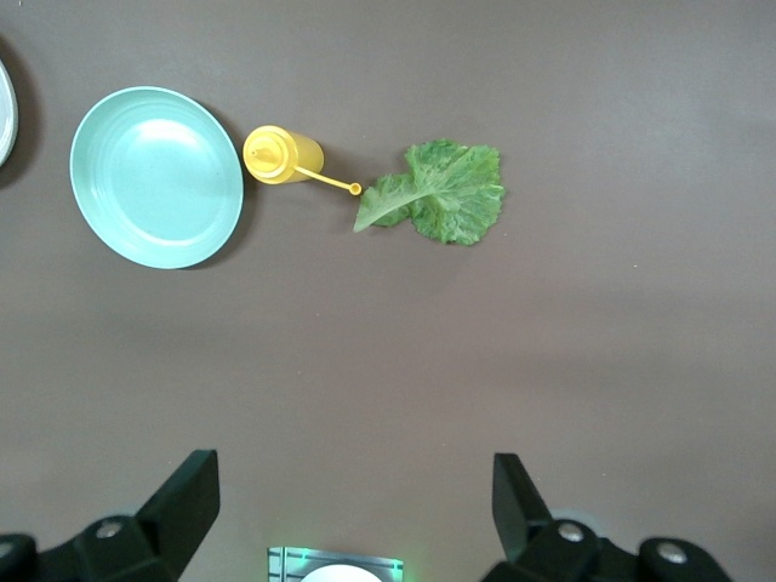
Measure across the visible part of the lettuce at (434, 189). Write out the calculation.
Real size ≈ 14.2 cm
Opposite edges: (376, 182), (502, 199)
Size in pixels = √((502 - 376)² + (199 - 182)²) = 127 px
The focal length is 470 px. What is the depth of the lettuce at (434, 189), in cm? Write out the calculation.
Depth = focal length · real size / size in pixels = 470 · 14.2 / 127 = 52.6 cm
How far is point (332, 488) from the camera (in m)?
0.646
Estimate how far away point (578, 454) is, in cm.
61.3
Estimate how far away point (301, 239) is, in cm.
55.8
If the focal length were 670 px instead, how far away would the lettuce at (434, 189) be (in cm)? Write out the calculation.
Depth = focal length · real size / size in pixels = 670 · 14.2 / 127 = 74.9 cm
